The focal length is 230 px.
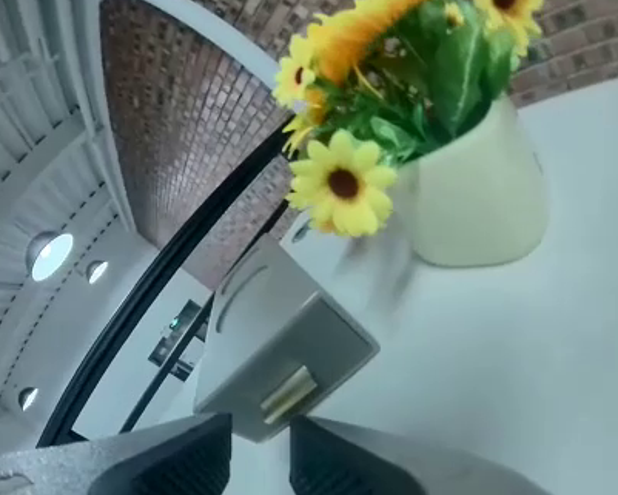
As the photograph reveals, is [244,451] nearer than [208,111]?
Yes

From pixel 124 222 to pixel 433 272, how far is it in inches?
196.10

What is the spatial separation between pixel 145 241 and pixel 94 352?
469.0cm

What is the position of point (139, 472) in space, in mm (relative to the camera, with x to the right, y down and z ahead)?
(-38, 51, 29)

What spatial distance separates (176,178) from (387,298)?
2.287 m

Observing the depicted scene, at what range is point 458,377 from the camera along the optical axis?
10.1cm

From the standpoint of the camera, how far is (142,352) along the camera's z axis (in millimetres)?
3633

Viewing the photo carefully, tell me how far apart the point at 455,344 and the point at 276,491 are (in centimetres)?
14.2

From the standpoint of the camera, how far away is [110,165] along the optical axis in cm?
218.4

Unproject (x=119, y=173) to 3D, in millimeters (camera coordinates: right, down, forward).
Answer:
(-2301, -1061, 2353)

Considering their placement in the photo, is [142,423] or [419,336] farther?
[142,423]

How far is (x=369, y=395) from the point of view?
12.4 centimetres

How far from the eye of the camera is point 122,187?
104.88 inches

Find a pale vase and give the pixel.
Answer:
(473, 198)

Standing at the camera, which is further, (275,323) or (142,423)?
(142,423)

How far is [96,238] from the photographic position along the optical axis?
3.559 metres

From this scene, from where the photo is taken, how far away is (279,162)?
1.343 metres

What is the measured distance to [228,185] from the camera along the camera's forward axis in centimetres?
80.1
